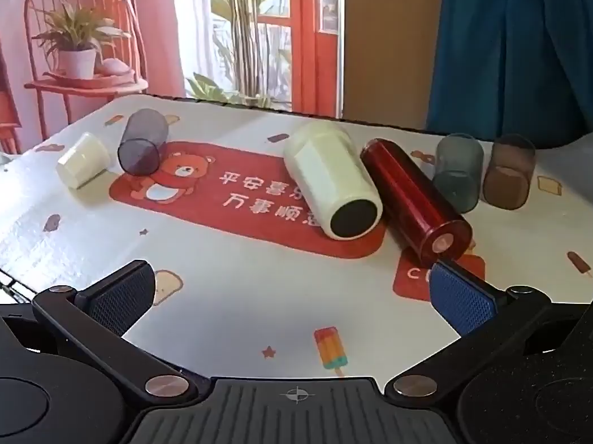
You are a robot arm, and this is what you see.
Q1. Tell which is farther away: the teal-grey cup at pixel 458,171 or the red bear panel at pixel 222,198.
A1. red bear panel

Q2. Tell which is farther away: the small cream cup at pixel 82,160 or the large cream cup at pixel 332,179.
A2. small cream cup

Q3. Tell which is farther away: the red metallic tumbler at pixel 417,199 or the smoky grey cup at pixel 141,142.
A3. smoky grey cup

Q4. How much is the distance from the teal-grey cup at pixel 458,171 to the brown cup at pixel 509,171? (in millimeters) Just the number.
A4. 70

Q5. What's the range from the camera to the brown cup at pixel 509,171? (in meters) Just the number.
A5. 0.468

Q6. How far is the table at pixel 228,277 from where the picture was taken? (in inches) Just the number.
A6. 16.5

